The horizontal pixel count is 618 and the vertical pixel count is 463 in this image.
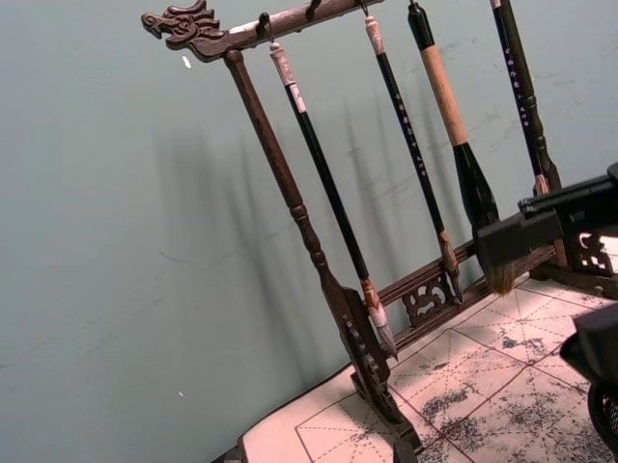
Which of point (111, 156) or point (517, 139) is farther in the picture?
point (517, 139)

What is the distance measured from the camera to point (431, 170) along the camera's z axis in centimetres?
56.7

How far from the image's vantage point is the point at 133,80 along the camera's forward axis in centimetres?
43.2

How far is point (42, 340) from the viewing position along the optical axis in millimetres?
430

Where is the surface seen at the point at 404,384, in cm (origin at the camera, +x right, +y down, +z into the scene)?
(11.4, 19.4, 46.3)

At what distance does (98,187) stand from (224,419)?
339mm

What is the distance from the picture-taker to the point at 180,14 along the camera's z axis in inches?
12.30

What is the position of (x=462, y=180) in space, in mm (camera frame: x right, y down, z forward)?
(157, -46, 393)

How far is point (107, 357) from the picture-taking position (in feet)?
1.492

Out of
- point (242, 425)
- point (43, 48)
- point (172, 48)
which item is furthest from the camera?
point (242, 425)

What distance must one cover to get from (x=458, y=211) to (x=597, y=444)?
0.340 m

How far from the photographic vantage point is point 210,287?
48.6cm

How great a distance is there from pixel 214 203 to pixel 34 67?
0.236 m

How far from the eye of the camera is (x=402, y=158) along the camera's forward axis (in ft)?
1.780

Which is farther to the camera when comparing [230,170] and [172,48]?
[230,170]

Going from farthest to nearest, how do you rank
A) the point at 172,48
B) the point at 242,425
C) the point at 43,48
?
the point at 242,425 > the point at 43,48 > the point at 172,48

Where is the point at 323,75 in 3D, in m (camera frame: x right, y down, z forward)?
(0.017, -0.194, 0.490)

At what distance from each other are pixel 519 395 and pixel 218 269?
0.367 m

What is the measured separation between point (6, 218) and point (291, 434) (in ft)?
1.341

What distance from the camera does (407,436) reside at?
0.384 m

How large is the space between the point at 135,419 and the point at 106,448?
0.152ft

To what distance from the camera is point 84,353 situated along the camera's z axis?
0.446 meters

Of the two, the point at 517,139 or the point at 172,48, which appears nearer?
the point at 172,48
